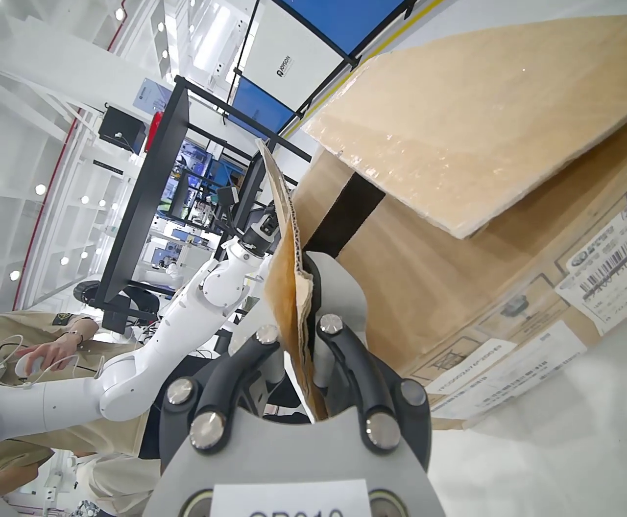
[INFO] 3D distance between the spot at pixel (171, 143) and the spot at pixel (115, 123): 3.50 m
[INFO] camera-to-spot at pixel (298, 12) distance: 1.80 m
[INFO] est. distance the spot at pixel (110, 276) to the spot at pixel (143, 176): 0.34 m
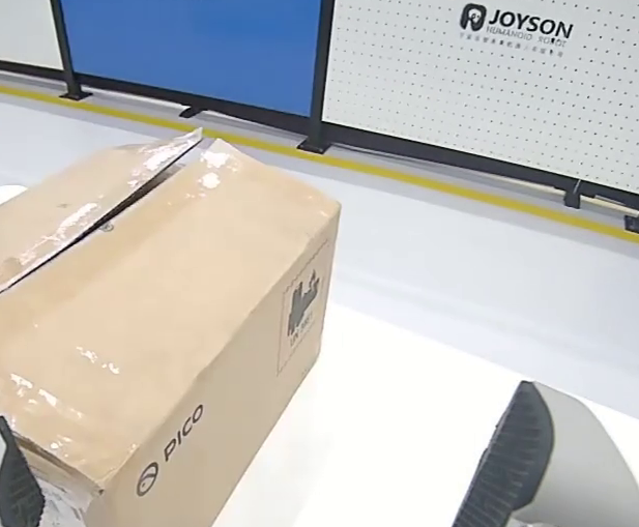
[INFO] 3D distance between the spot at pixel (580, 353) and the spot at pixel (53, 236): 1.57 m
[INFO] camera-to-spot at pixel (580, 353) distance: 1.53 m
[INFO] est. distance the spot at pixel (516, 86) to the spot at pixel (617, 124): 0.42 m
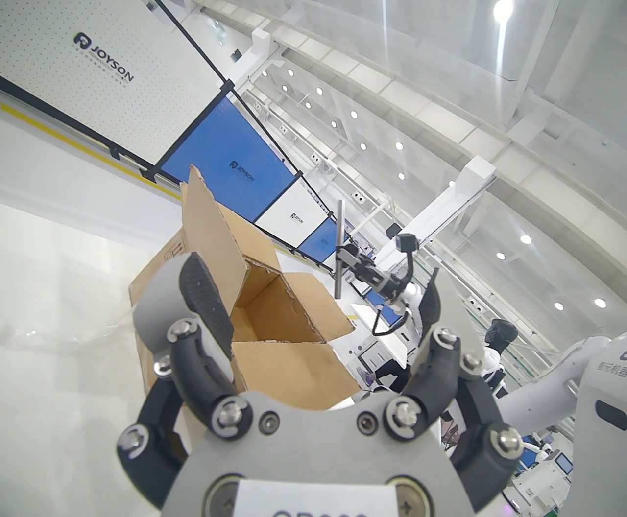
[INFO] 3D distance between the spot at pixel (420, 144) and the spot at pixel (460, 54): 2.90 m
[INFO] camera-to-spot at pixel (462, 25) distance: 6.05 m
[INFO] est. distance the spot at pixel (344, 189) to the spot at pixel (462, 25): 6.14 m
